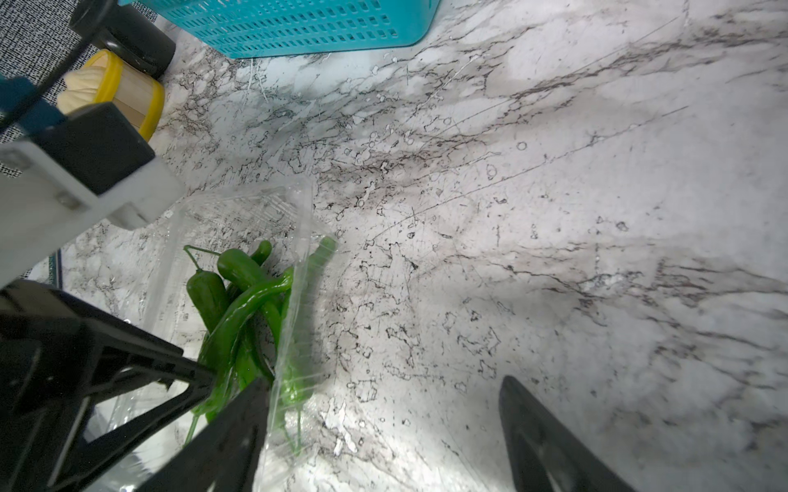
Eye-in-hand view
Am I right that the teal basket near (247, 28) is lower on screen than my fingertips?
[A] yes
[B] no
B
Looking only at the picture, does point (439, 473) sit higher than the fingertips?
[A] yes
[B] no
B
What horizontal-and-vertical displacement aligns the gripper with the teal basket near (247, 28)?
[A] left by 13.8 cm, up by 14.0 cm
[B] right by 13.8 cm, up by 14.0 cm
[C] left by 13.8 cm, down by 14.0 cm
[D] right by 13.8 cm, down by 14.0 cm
A
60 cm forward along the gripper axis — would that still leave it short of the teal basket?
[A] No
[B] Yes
A
